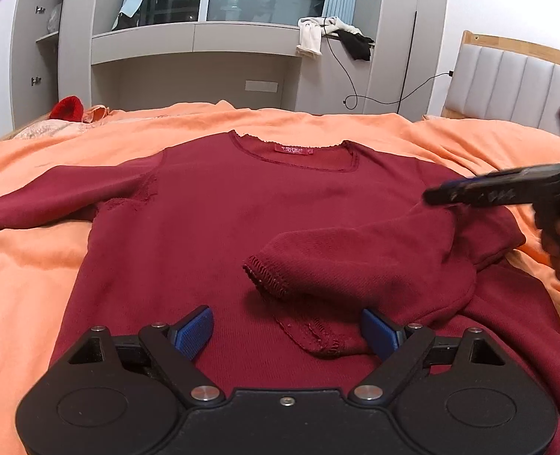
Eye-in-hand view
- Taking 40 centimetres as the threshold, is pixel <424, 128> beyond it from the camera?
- yes
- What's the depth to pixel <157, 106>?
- 190.9 centimetres
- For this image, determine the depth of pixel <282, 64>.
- 192.6 centimetres
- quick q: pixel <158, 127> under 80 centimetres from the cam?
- yes
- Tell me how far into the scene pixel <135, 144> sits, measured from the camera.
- 38.5 centimetres
